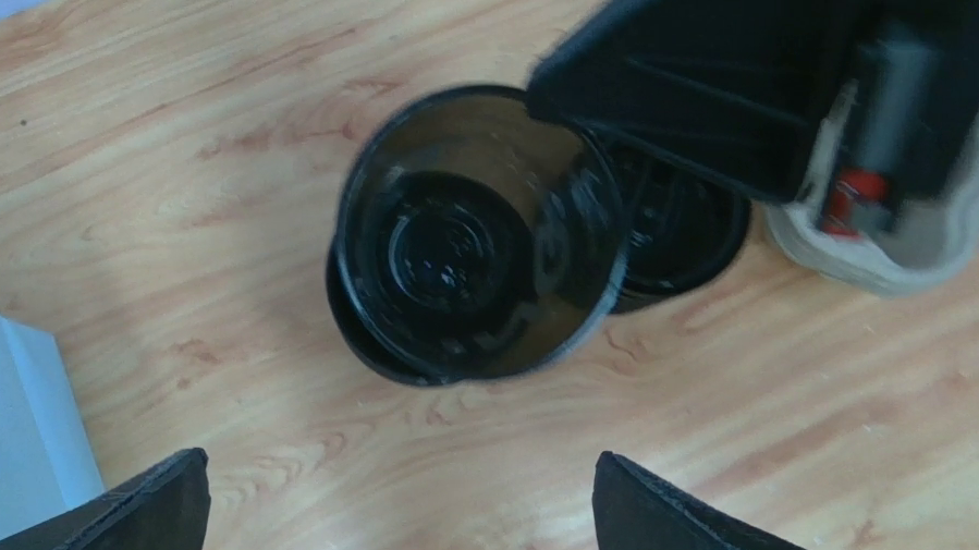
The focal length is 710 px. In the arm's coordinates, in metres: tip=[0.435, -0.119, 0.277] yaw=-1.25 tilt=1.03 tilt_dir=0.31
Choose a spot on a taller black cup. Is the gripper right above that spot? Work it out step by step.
Taller black cup: at (477, 253)
Spot straight below the gripper: (398, 484)
Gap right in the image ≈ 0.031 m
Gap up in the image ≈ 0.090 m
Image right, in the arm's axes = (cos(yaw), sin(yaw)) = (cos(-1.25), sin(-1.25)) = (0.315, -0.949)
Image up, in the arm's axes = (-sin(yaw), cos(yaw)) = (0.949, 0.315)
Move = gap right × image right + gap up × image up = 0.031 × (0.315, -0.949) + 0.090 × (0.949, 0.315) = (0.095, -0.001) m
New position = tip + move = (0.435, -0.119) + (0.095, -0.001) = (0.530, -0.120) m
Distance to move = √(0.095² + (-0.001)²) = 0.095 m
Lined up (within 0.02 m)? 0.095 ≥ 0.02, so no
